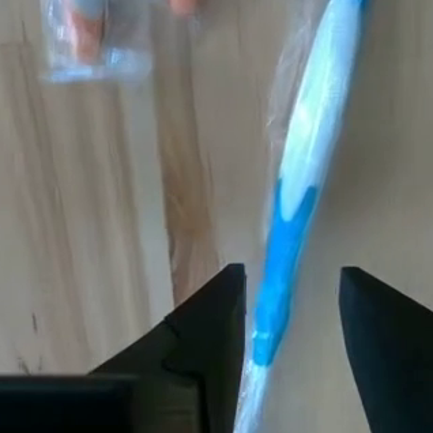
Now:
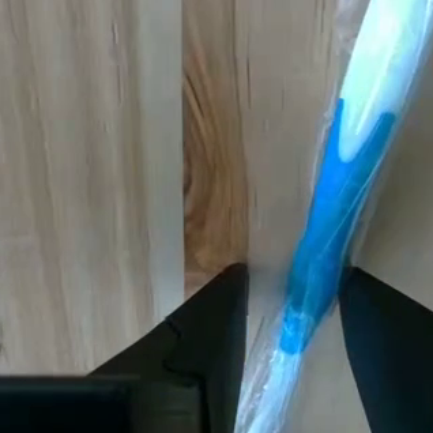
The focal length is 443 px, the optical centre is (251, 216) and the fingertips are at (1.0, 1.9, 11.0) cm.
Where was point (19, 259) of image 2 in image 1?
[51, 304]
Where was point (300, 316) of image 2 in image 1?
[265, 335]
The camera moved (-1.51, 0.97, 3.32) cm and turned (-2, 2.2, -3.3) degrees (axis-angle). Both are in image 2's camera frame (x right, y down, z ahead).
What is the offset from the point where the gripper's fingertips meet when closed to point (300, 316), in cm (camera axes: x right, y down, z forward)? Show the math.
In image 1: (265, 335)
Lens distortion: small
Without the rotation = (265, 335) rotated by (2, -2.2, 3.3) degrees = (242, 319)
Parallax in x = 242 - 300 = -58 px
Pixels from centre = 242 - 251 = -9 px
Depth = (focal length × move right - pixels from centre × move ahead) / parallax = (443 × (-1.51) - (-9) × 3.32) / (-58) = (-668.93 - (-29.88)) / (-58) = -639.05 / (-58) = 11.0 cm
Right of the camera = (x - centre x) × depth / focal length = (300 - 251) × 11.0 / 443 = 1.2 cm
Down from the camera = (y - centre y) × depth / focal length = (316 - 216) × 11.0 / 443 = 2.5 cm
Offset = (right, down, depth) - fingertips = (1.2, 2.5, 11.0) - (1.0, 1.9, 11.0) = (0.2, 0.6, 0.0) cm
Between the fingers? yes
